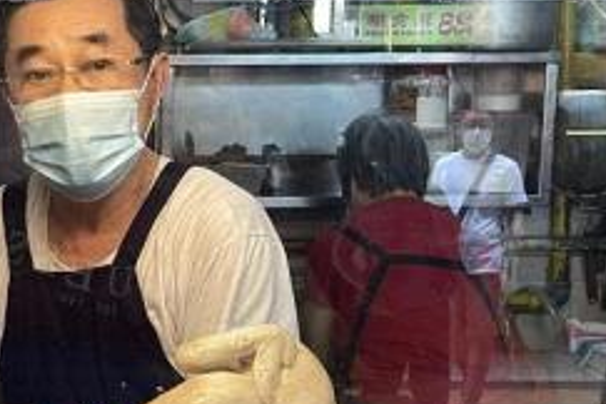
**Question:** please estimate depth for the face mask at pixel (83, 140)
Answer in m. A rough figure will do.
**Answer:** 1.7

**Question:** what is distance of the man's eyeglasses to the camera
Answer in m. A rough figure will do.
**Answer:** 1.7

